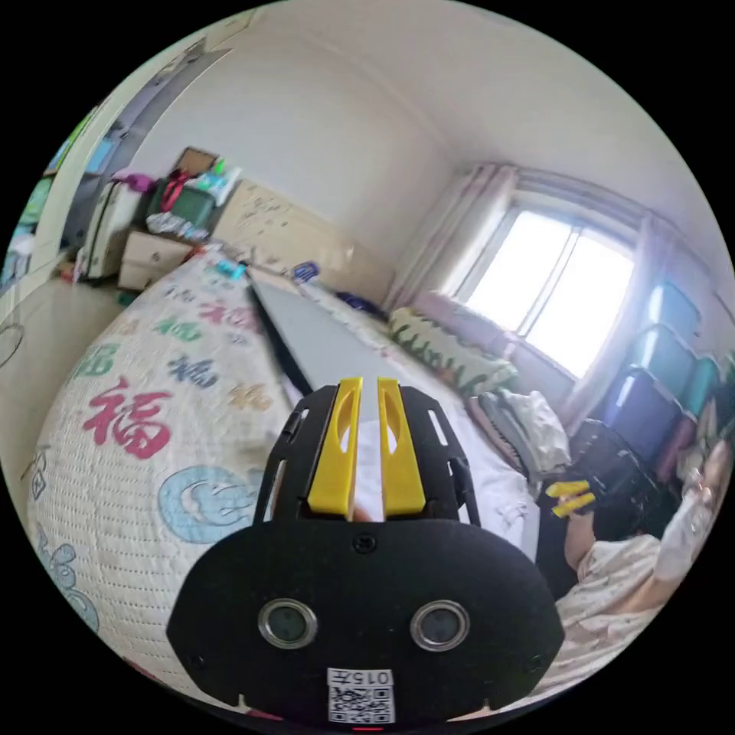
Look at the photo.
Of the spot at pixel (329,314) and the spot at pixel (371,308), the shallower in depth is the spot at pixel (329,314).
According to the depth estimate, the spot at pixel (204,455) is 0.37 m from the camera.
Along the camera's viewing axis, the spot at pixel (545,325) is 2.97 m out.
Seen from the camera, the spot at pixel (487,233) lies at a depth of 3.51 m.
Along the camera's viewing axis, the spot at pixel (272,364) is 0.81 m out.
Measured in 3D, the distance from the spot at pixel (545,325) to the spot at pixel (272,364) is 4.17 m.
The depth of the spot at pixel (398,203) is 3.84 m.
